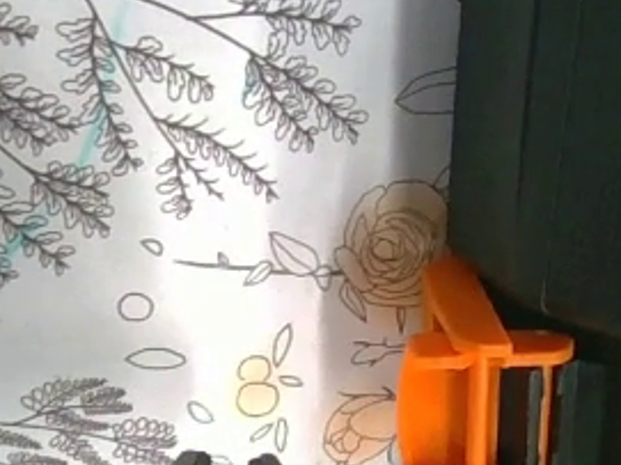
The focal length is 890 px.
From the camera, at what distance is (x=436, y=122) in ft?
0.580

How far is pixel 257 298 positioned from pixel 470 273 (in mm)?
40

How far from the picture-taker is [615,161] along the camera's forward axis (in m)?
0.126

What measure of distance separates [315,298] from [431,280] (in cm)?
2.4

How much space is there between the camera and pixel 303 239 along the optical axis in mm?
172

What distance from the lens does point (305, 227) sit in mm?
171

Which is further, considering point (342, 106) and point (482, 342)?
point (342, 106)

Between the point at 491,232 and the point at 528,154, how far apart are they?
0.055 feet

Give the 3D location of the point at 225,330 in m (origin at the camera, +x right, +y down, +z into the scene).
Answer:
(-0.016, 0.019, 0.170)

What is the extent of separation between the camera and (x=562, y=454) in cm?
14.8

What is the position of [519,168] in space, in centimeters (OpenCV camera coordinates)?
(3.3, -1.0, 14.7)

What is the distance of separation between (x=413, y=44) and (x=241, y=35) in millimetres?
33

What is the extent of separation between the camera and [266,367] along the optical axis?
0.574 ft

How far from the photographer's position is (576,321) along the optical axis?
0.441 feet

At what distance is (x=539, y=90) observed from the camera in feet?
0.460

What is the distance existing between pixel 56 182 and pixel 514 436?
0.089m

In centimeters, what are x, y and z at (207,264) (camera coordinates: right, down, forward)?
(-1.9, 0.6, 16.6)

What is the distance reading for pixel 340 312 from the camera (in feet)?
0.586

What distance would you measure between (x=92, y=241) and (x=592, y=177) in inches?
3.26
